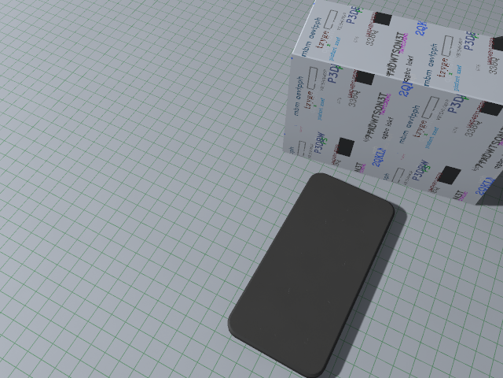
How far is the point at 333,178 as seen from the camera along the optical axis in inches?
14.94

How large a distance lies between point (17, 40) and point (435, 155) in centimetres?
40.9

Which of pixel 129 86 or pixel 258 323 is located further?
pixel 129 86

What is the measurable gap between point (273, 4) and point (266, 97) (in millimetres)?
133

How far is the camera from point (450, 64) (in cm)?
30.7

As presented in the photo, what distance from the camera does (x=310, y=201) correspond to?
0.368 m

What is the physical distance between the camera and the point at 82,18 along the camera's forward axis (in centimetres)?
49.4

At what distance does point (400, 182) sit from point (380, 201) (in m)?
0.030

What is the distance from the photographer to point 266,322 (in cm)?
31.8

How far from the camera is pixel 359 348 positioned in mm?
317

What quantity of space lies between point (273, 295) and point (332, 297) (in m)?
0.041

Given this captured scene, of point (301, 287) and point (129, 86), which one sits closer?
point (301, 287)

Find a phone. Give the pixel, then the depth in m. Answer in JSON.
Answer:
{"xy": [312, 275], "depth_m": 0.336}

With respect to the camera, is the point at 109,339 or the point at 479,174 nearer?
the point at 109,339

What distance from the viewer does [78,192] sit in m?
0.381

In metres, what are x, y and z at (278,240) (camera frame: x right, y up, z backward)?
(0.020, -0.038, -0.350)

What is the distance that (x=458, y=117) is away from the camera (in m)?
0.309

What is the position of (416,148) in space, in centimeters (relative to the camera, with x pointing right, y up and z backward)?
(12.0, 2.9, -34.5)
